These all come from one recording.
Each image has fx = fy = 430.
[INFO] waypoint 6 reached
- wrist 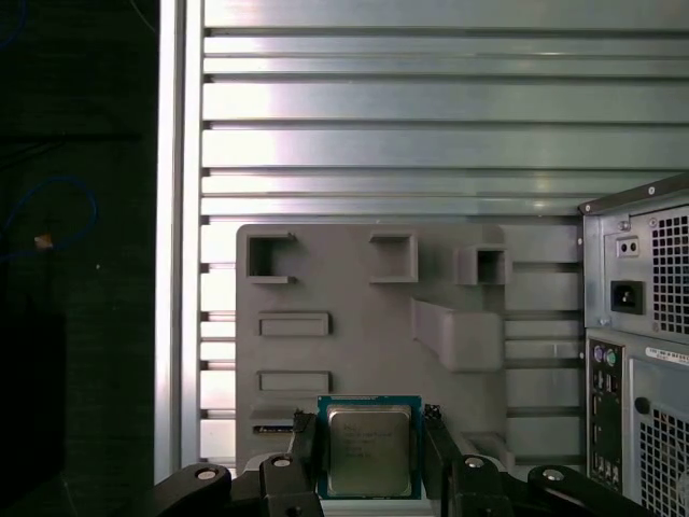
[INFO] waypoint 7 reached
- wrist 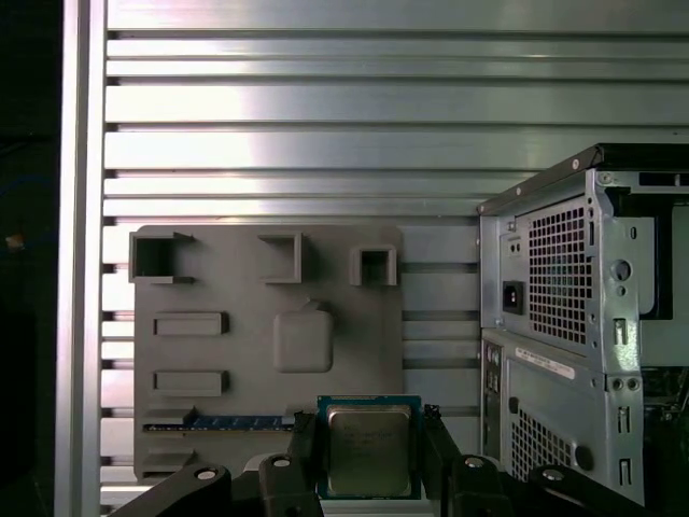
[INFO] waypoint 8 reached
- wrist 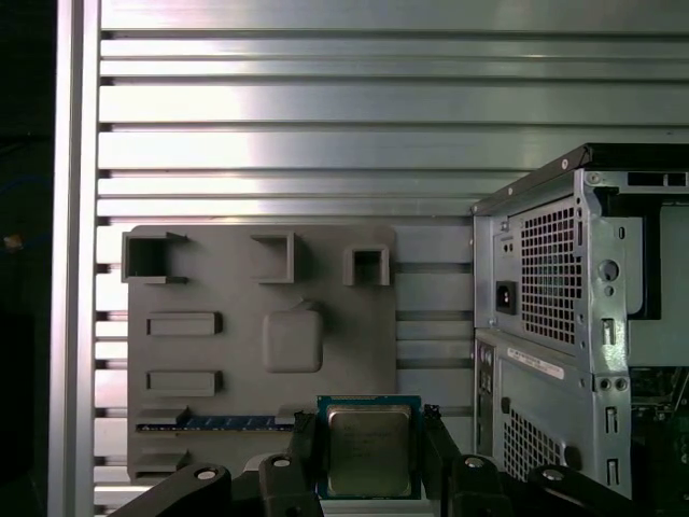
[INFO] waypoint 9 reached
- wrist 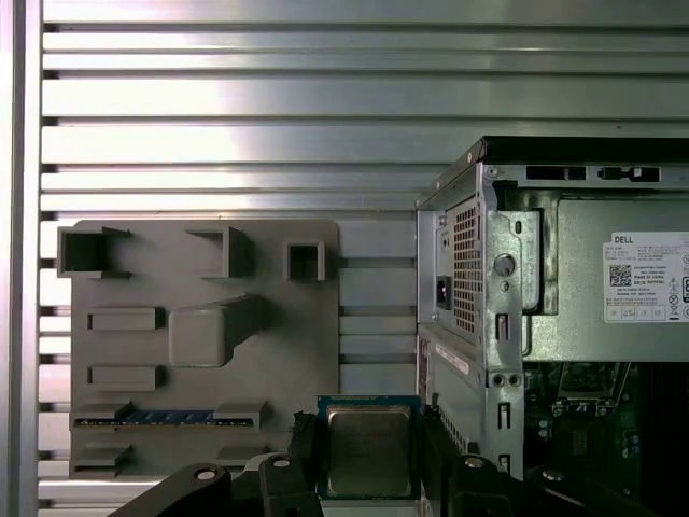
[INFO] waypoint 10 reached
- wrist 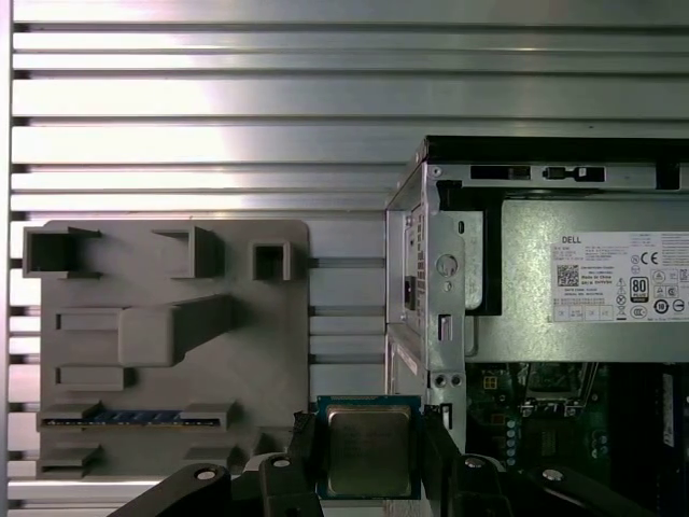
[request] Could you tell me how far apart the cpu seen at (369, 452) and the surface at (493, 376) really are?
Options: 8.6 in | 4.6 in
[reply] 8.6 in
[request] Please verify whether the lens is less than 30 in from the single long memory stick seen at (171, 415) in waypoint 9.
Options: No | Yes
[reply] Yes
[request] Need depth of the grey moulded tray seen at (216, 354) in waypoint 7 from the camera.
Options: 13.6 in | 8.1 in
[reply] 13.6 in
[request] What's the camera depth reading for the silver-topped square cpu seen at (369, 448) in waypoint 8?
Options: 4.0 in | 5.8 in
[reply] 5.8 in
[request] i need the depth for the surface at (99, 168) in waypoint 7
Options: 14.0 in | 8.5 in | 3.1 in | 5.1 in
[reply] 14.0 in
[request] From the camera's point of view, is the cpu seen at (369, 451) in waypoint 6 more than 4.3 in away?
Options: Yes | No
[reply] Yes
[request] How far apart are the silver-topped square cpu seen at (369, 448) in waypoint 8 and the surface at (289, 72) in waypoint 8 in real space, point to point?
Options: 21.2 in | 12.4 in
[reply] 12.4 in
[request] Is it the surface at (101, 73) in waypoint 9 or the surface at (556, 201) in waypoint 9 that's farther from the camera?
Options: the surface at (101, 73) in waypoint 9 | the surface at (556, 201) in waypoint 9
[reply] the surface at (101, 73) in waypoint 9
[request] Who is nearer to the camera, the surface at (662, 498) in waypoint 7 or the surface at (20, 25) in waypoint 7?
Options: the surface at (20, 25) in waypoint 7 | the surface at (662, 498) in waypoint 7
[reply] the surface at (662, 498) in waypoint 7
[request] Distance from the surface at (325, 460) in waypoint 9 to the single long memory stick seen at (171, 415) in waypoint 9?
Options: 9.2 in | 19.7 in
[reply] 9.2 in
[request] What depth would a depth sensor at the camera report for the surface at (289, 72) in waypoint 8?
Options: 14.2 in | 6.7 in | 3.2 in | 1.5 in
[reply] 14.2 in
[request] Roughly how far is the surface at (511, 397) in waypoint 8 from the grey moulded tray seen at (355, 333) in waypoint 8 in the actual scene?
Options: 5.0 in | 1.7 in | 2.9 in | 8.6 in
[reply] 5.0 in
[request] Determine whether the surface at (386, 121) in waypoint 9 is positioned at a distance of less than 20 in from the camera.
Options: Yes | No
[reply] Yes
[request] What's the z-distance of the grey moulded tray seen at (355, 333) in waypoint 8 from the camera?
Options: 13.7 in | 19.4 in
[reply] 13.7 in
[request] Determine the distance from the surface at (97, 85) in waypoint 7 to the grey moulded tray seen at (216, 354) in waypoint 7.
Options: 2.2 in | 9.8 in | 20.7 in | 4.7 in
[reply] 9.8 in
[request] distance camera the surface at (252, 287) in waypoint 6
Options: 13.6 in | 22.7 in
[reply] 13.6 in
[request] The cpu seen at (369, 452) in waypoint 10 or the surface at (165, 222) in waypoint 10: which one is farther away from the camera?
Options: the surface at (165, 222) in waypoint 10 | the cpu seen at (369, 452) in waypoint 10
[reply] the surface at (165, 222) in waypoint 10
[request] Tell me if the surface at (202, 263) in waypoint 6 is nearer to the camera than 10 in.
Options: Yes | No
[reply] No
